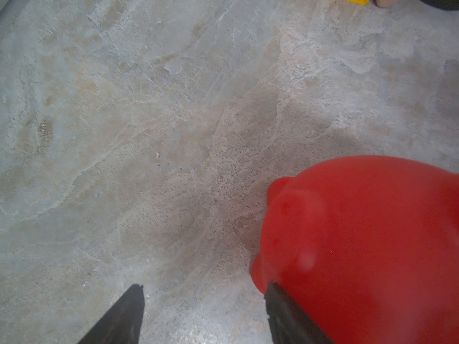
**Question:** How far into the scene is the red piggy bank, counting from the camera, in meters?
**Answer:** 0.077

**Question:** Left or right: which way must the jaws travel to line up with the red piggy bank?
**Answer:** right

